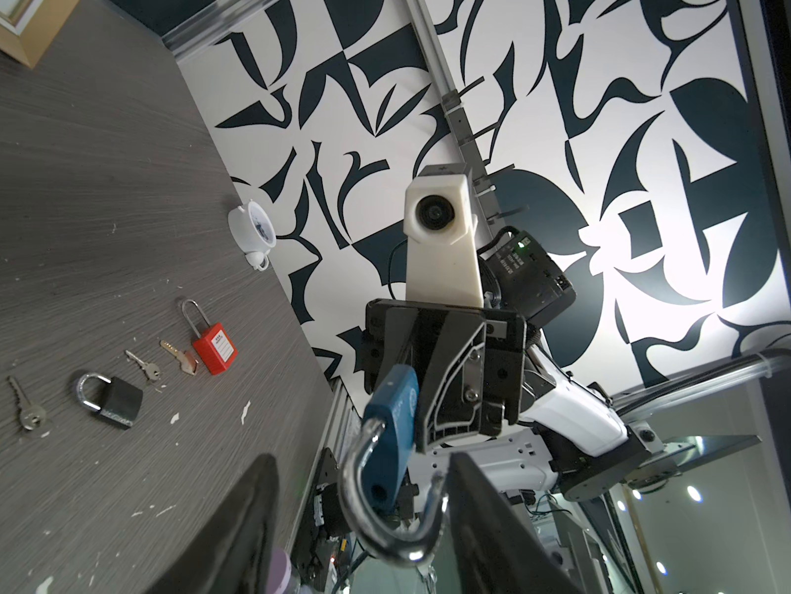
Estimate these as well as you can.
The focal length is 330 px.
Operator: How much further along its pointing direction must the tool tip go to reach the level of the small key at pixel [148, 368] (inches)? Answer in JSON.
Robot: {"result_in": 7.5}
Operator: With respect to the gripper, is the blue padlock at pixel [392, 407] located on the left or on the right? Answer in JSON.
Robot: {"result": "right"}
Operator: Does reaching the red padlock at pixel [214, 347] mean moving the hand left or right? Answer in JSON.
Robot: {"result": "left"}
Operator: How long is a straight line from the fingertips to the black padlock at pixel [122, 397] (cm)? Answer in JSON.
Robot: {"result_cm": 26.5}
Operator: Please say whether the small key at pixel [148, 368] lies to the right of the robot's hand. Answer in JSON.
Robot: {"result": false}
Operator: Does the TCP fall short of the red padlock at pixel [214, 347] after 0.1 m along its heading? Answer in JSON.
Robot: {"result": true}
